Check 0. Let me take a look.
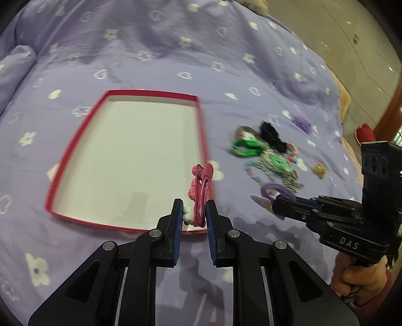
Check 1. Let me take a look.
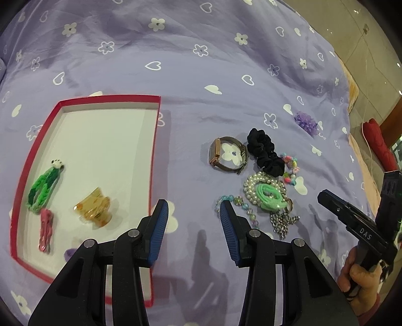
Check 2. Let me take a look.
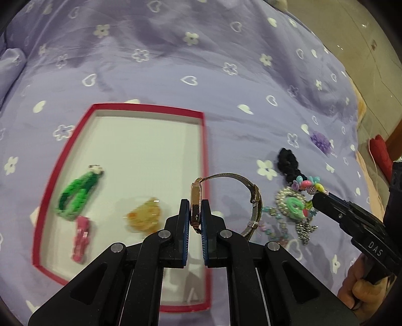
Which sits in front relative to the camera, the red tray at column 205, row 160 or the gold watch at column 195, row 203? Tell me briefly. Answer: The gold watch is closest.
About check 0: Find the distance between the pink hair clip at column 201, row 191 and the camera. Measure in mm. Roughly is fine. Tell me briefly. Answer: It's about 126 millimeters away.
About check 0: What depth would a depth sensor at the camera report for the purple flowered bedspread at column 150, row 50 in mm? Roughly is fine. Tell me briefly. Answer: 366 millimeters or so.
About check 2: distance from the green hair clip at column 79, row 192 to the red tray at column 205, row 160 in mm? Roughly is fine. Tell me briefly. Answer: That's roughly 175 millimeters.
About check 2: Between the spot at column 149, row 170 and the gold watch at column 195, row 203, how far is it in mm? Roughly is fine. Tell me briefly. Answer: Roughly 120 millimeters.
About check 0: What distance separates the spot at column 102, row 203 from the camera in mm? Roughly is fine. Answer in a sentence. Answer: The camera is 172 millimeters from the spot at column 102, row 203.
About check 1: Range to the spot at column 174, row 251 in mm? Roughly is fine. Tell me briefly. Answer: Somewhere near 150 millimeters.
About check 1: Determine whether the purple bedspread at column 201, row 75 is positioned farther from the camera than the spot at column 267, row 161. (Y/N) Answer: Y
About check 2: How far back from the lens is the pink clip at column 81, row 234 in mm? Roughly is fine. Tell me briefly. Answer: Somewhere near 131 millimeters.
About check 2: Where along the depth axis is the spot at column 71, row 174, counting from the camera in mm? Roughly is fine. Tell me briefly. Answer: I'd estimate 177 millimeters.
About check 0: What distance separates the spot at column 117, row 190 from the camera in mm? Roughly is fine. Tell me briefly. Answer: It's 188 millimeters away.
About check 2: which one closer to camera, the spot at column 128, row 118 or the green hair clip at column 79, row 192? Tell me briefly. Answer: It's the green hair clip at column 79, row 192.
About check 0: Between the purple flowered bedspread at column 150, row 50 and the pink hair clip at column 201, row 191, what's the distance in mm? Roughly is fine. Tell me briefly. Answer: Estimated: 464 millimeters.
